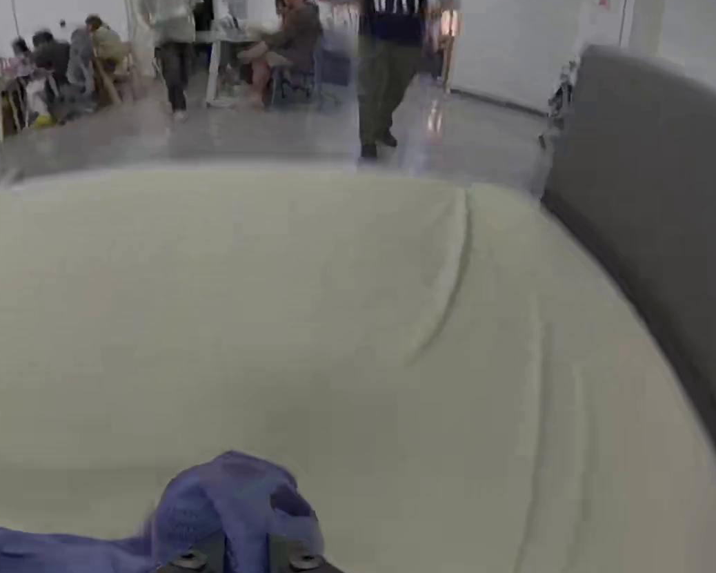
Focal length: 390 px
[request] Okay, the surface at (x=32, y=532) versus the surface at (x=356, y=148): which one's closer to the camera?
a. the surface at (x=356, y=148) b. the surface at (x=32, y=532)
[reply] b. the surface at (x=32, y=532)
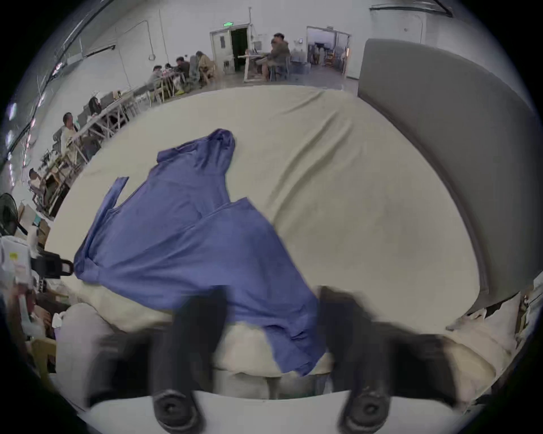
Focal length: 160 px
[request] Okay, the surface at (x=302, y=210) versus the surface at (x=193, y=172): which one's closer to the camera?
a. the surface at (x=302, y=210) b. the surface at (x=193, y=172)
[reply] a. the surface at (x=302, y=210)
